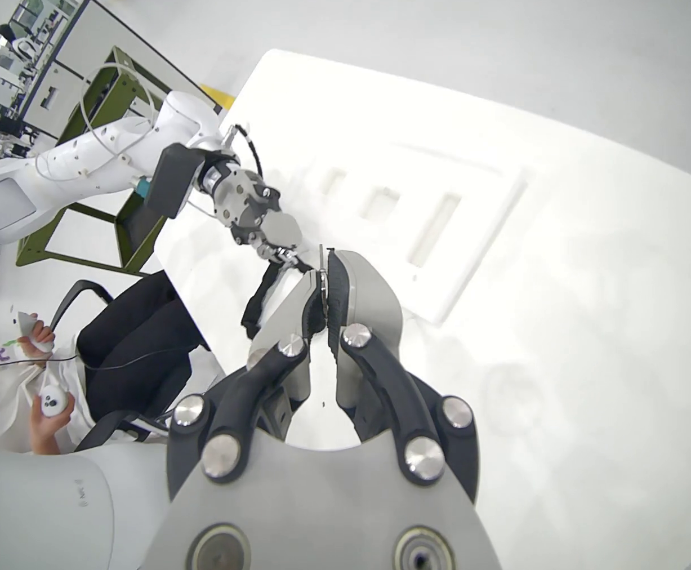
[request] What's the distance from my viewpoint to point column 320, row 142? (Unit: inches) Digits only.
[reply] 16.8
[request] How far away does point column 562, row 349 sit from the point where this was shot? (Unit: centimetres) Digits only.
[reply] 27.9
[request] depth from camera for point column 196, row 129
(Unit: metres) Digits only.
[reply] 0.330
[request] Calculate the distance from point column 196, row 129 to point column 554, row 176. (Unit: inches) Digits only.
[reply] 17.6
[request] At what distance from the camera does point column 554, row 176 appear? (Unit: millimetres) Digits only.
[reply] 297
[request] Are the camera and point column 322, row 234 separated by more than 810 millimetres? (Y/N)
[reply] N.
